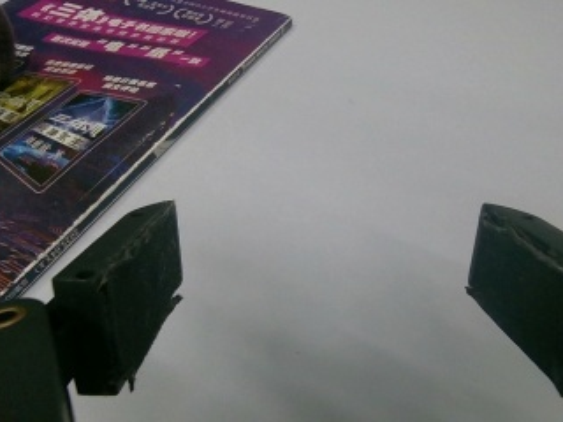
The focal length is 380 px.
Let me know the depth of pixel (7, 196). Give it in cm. 16.2 cm
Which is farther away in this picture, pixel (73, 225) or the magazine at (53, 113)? the magazine at (53, 113)
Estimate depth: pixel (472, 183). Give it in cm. 16.3 cm
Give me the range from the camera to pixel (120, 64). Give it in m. 0.222 m
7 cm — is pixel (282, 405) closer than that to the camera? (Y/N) N
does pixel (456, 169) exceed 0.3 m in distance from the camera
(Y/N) N
